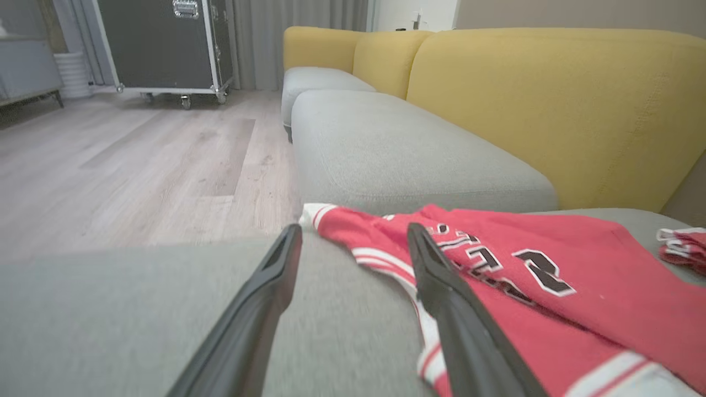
(1) In this picture, how far from the camera is the spot at pixel 132,156?
A: 25 inches
B: 13 inches
C: 50 inches
D: 6 inches
Solution: C
(2) How far from the spot at pixel 101,166 is the spot at pixel 470,32?
A: 65 inches
B: 33 inches
Solution: A
(3) How far into the scene is the spot at pixel 101,166, counting from the camera?
A: 134 inches
B: 46 inches
C: 230 inches
D: 79 inches
Solution: B
